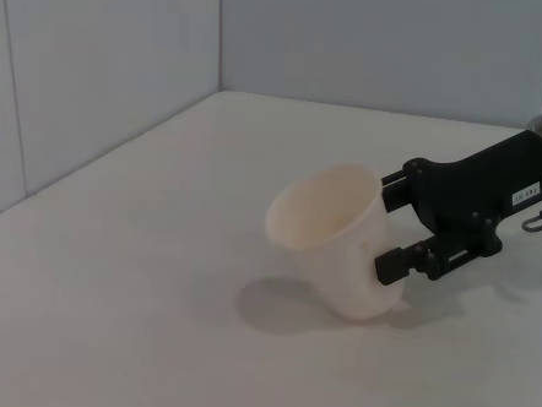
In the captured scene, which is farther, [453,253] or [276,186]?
[276,186]

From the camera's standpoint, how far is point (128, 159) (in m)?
0.717

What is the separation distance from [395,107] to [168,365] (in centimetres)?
53.1

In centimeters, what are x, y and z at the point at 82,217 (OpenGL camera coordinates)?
(-15.2, -1.1, -59.8)

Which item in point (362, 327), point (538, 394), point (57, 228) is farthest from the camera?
point (57, 228)

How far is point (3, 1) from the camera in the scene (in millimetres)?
544

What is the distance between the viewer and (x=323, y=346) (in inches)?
17.96

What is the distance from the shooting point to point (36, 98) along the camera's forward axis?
604 millimetres

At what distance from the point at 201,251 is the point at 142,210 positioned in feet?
0.282

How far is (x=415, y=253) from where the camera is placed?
1.483 ft

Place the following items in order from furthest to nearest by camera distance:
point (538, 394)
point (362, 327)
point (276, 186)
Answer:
point (276, 186) > point (362, 327) > point (538, 394)

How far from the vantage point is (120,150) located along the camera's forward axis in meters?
0.739

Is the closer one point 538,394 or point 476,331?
point 538,394

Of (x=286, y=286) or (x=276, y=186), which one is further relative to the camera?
(x=276, y=186)

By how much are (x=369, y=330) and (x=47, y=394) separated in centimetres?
19.7

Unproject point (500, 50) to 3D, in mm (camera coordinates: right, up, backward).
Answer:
(243, 162, -808)

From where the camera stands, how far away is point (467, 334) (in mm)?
478

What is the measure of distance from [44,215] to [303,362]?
10.63 inches

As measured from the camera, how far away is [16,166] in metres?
0.600

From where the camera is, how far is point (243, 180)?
684mm

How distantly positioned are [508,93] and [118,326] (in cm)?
54.3

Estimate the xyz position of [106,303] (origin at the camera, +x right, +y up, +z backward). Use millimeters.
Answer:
(-108, -65, -485)

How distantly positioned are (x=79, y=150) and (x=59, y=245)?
0.492 ft
